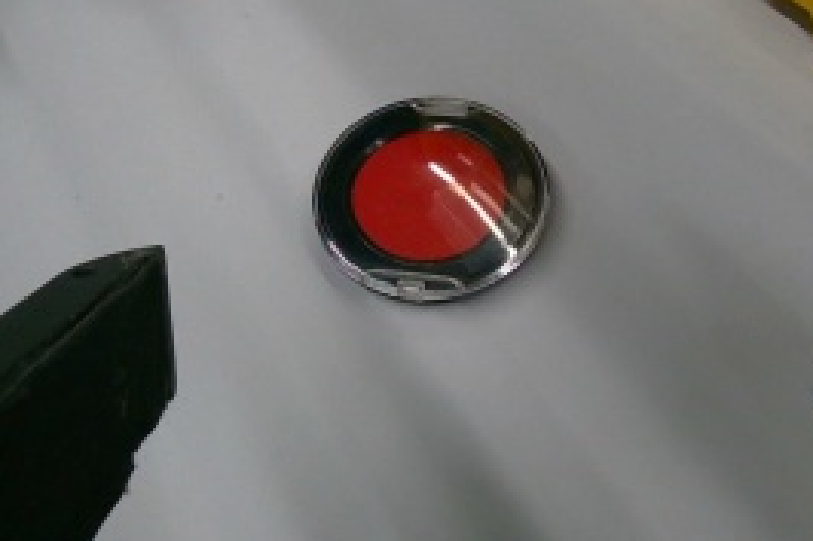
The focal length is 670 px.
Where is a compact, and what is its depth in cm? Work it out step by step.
Location: (429, 200)
Opposite edges: (313, 200), (548, 200)
Size in the image = 548 − 313 = 235 px
True size ≈ 6.2 cm
Depth = focal length × true size ÷ size in the image = 670 × 6.2 ÷ 235 = 17.7 cm
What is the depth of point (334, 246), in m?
0.17
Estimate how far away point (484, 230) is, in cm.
17.1
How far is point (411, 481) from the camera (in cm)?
14.6
